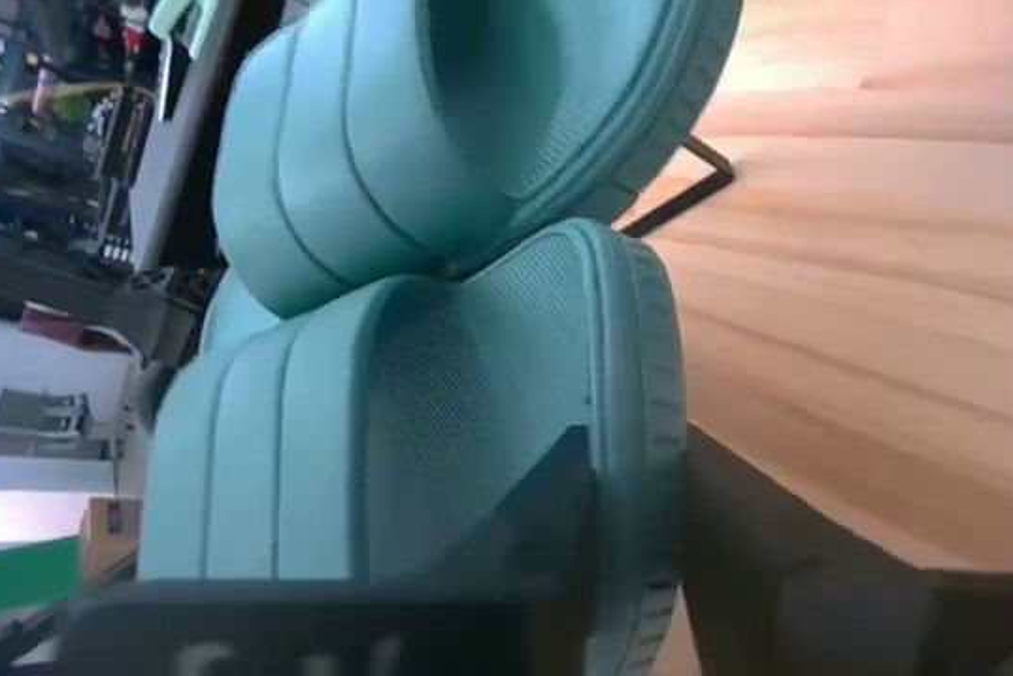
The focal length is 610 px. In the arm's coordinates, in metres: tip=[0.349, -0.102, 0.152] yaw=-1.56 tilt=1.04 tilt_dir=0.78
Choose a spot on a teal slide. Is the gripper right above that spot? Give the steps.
Teal slide: at (440, 325)
Where the gripper would land: (966, 488)
Gap right in the image ≈ -0.037 m
Gap up in the image ≈ 0.028 m
Image right, in the arm's axes = (cos(yaw), sin(yaw)) = (cos(-1.56), sin(-1.56)) = (0.011, -1.000)
Image up, in the arm's axes = (-sin(yaw), cos(yaw)) = (1.000, 0.011)
Move = gap right × image right + gap up × image up = -0.037 × (0.011, -1.000) + 0.028 × (1.000, 0.011) = (0.028, 0.037) m
New position = tip + move = (0.349, -0.102) + (0.028, 0.037) = (0.377, -0.065) m
Length of the move = √(0.028² + 0.037²) = 0.046 m
Lined up (within 0.02 m)? 0.046 ≥ 0.02, so no
